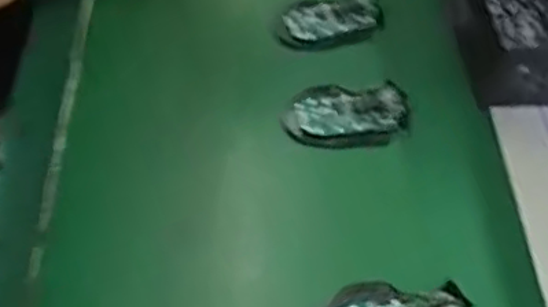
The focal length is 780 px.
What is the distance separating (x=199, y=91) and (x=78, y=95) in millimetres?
117

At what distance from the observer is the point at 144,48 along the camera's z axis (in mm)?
811

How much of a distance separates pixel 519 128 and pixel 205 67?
0.31 metres

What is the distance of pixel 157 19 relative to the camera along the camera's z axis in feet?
2.73

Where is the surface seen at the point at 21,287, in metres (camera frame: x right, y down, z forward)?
(-0.194, 0.102, 0.620)

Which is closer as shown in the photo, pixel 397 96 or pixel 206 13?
pixel 397 96

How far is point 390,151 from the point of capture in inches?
27.77

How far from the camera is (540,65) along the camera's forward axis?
2.268 feet

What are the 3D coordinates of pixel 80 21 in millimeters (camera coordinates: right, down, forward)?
(-189, -130, 766)

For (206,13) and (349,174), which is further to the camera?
(206,13)

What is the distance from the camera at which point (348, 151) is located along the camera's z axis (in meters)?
0.71

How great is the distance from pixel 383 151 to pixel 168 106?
0.712 ft

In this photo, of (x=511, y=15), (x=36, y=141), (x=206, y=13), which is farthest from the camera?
(x=206, y=13)

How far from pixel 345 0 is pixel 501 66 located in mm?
199

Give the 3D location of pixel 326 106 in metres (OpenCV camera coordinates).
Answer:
(0.049, -0.044, 0.724)

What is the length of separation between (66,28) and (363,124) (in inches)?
11.83

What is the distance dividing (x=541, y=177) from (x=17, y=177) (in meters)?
0.46

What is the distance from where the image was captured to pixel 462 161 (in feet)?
2.30

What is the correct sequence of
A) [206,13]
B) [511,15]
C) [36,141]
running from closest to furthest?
1. [36,141]
2. [511,15]
3. [206,13]

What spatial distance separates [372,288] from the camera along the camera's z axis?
0.61 metres

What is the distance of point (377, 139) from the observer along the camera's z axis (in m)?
0.71

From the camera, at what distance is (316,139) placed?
71.4 cm
